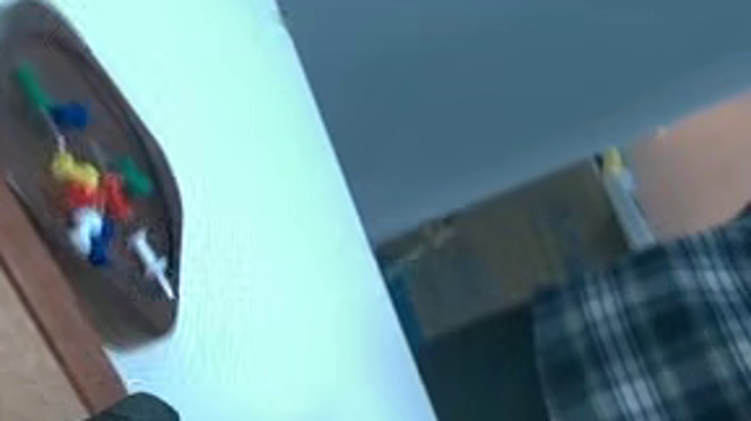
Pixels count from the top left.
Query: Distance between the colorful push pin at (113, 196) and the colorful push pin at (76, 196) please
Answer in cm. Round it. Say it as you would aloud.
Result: two centimetres
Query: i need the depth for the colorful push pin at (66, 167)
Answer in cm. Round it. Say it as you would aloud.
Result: twenty-eight centimetres
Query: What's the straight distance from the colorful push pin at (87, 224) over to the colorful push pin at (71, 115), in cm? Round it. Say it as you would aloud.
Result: four centimetres
